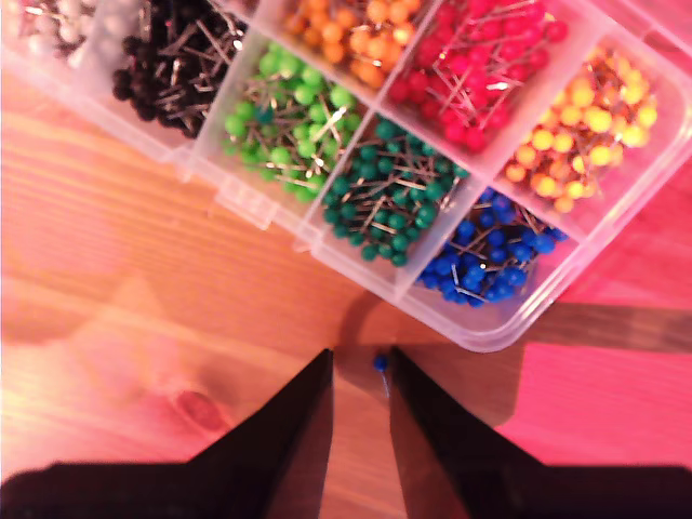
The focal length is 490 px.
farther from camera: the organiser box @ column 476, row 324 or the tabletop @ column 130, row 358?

the tabletop

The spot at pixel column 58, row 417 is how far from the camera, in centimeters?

approximately 15.4 cm

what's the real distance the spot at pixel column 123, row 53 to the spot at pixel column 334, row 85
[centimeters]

approximately 4.3 cm

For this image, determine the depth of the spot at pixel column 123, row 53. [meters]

approximately 0.098 m

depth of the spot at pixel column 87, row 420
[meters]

approximately 0.153 m

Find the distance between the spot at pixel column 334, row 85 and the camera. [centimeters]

approximately 9.7 cm

